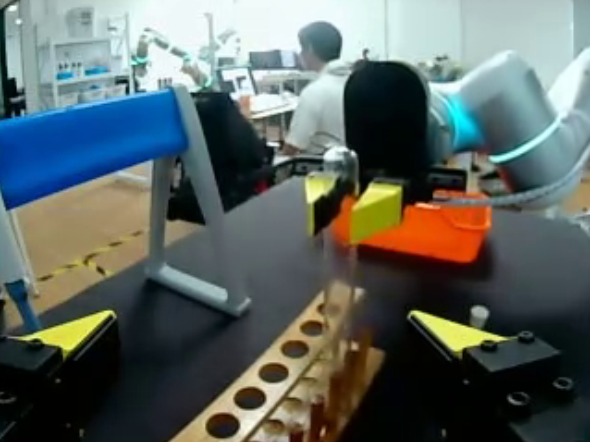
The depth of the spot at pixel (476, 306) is 47.1cm.
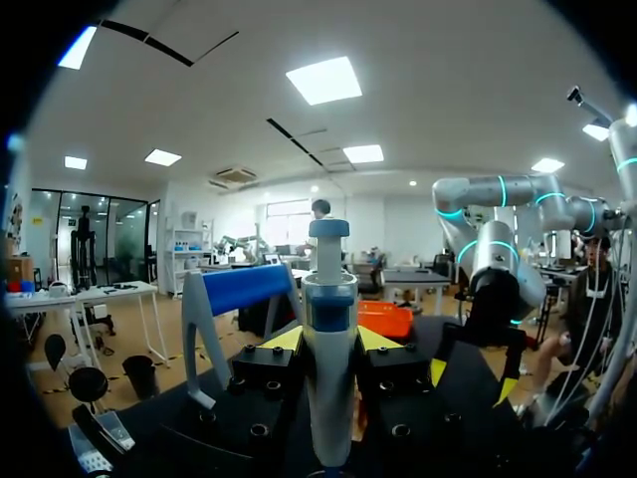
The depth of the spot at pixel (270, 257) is 253.0cm.
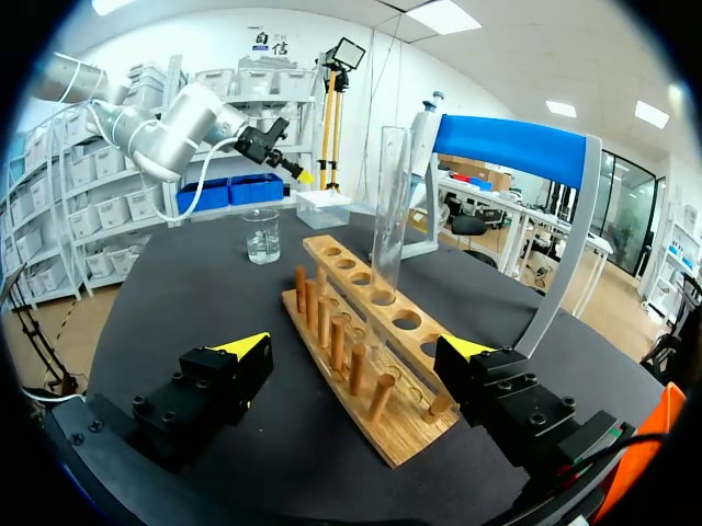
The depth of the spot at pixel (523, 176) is 434.0cm.
